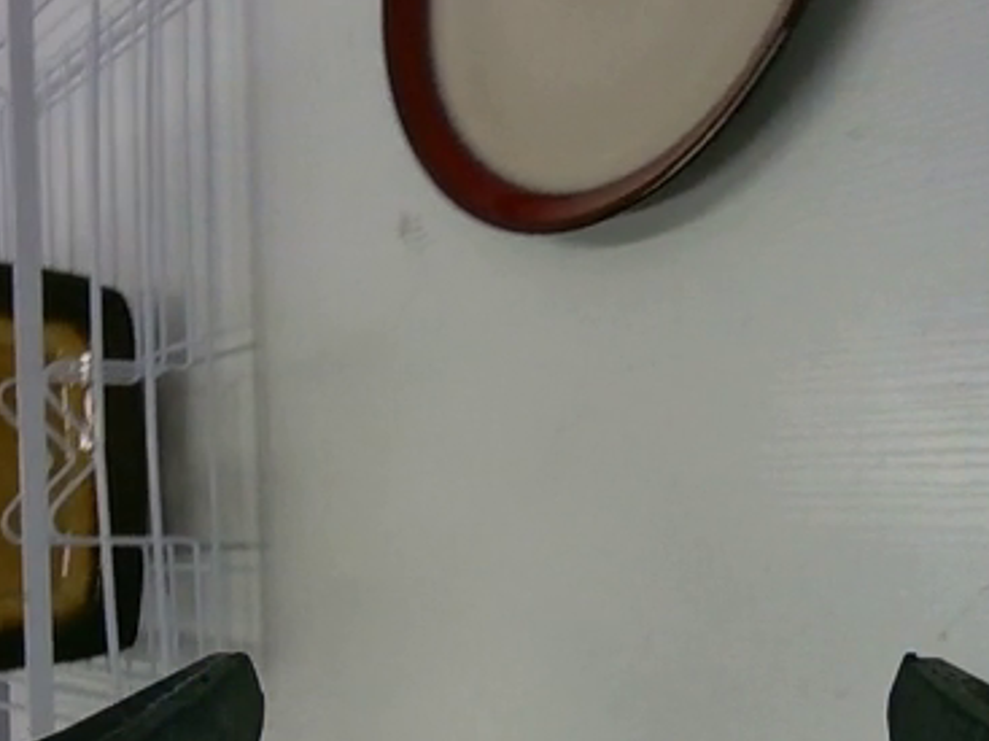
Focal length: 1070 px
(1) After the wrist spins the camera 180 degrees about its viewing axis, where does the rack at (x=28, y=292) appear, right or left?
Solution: Right.
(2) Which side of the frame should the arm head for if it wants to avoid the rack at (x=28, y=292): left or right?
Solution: Right.
